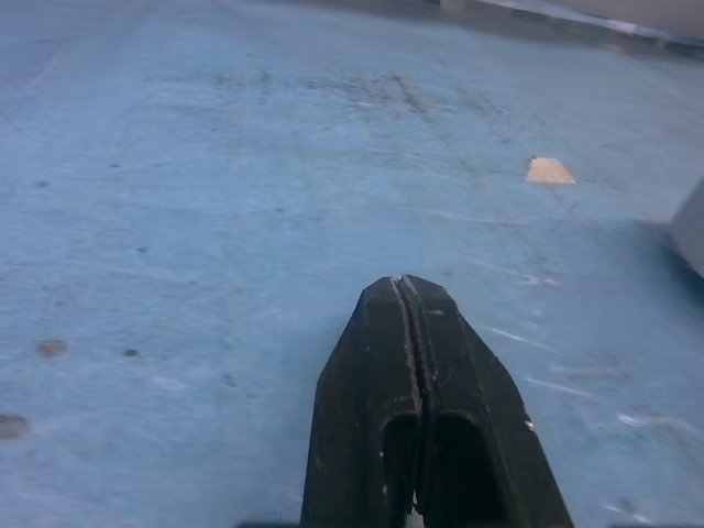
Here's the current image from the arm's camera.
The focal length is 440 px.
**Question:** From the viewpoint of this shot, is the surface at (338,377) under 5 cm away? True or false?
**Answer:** False.

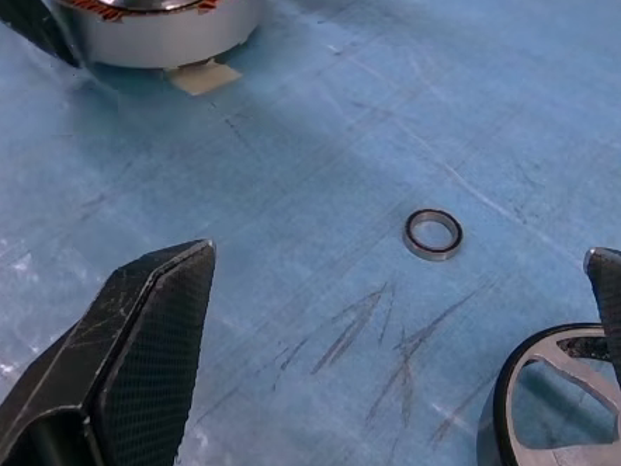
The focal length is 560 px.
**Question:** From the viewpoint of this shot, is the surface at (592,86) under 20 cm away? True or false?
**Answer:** False.

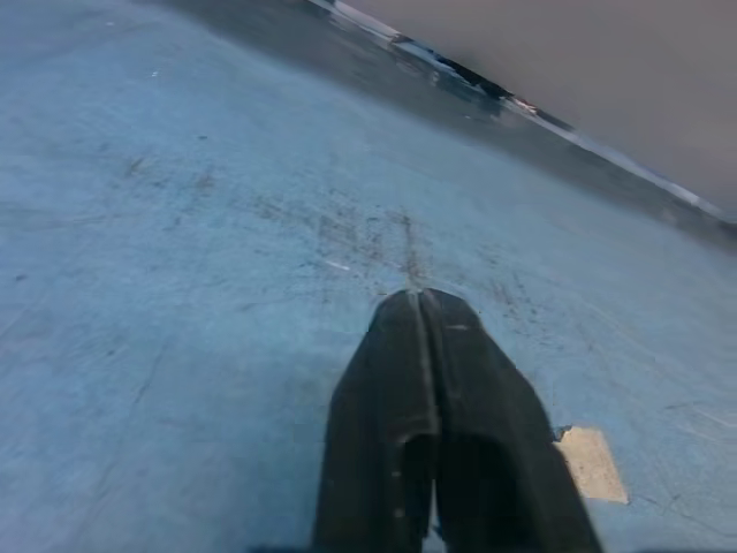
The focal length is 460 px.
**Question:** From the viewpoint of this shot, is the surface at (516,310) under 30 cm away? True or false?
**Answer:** True.

